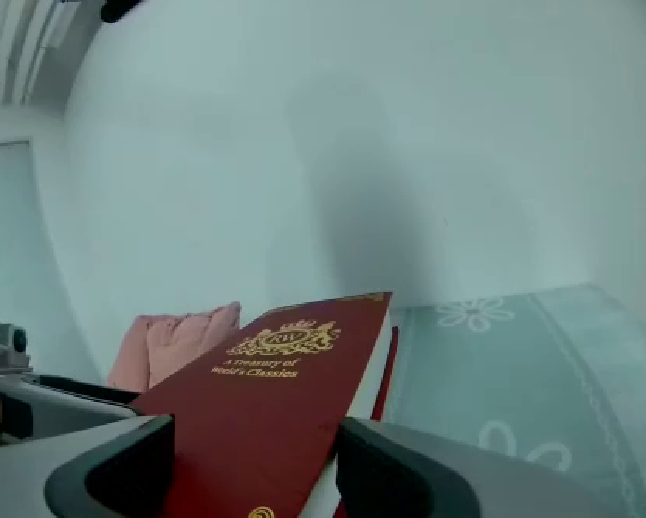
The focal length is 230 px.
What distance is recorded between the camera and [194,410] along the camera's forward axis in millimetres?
88

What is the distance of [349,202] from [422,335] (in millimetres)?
332

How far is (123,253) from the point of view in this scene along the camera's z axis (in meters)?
0.927

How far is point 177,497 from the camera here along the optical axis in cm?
4.6

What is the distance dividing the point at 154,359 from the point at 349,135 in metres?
0.891

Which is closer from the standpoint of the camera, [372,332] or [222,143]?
[372,332]

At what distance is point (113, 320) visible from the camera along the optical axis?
1.055 metres

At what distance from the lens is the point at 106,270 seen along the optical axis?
99.6 cm

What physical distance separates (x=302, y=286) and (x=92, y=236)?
1.374 m

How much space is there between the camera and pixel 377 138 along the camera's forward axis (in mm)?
526

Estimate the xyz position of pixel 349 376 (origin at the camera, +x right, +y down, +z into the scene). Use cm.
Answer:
(1.5, 5.5, 10.6)

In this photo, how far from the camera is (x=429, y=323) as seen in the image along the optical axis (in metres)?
0.480

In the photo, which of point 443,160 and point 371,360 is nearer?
point 371,360

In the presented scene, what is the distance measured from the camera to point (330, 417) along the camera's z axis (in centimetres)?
8.5

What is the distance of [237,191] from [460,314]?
65.5cm

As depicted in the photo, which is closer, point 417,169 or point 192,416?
point 192,416

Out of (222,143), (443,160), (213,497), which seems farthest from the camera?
(222,143)

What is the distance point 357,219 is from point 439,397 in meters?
0.405

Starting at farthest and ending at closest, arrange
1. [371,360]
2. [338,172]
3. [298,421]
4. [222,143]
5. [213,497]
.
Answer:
[222,143], [338,172], [371,360], [298,421], [213,497]

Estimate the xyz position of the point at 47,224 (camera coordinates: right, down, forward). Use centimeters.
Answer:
(-189.1, -38.7, 95.5)

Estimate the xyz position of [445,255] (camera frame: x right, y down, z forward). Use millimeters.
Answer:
(269, -15, 519)

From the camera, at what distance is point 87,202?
0.953 meters

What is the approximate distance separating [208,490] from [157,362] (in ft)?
2.540
